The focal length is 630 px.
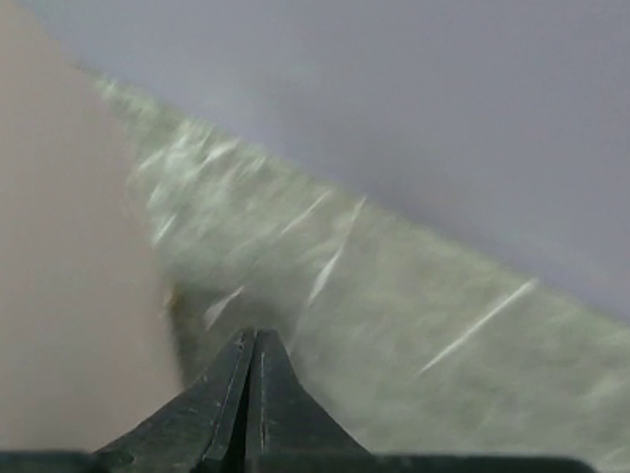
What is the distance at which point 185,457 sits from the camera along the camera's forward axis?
2.92 inches

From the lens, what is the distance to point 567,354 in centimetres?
27.3

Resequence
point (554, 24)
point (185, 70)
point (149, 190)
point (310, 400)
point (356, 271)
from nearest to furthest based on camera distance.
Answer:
point (310, 400) < point (554, 24) < point (356, 271) < point (185, 70) < point (149, 190)

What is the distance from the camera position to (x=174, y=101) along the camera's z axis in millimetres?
379

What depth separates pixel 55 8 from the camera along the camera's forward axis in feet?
1.23

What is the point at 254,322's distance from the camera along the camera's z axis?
12.27 inches

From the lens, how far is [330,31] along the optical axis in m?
0.23

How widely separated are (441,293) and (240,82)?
14.0cm

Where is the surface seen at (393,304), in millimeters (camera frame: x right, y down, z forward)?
(37, 33, 300)

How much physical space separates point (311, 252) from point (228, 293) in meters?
0.05

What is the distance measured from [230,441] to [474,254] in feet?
0.78

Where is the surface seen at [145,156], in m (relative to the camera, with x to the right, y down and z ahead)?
(-0.102, -0.048, 0.374)

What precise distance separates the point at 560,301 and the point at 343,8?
16.0 cm

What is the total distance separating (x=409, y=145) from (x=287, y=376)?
171mm

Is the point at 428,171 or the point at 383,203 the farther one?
the point at 383,203

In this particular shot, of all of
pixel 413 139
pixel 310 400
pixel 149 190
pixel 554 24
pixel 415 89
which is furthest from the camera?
pixel 149 190

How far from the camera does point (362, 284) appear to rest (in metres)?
0.31

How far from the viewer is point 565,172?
21.6 centimetres

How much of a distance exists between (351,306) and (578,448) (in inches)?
4.48

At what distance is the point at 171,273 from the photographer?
335mm

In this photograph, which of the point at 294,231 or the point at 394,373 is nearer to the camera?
the point at 394,373

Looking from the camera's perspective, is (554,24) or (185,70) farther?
(185,70)

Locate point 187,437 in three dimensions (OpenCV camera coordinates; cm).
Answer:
(-1.7, 2.7, 8.2)
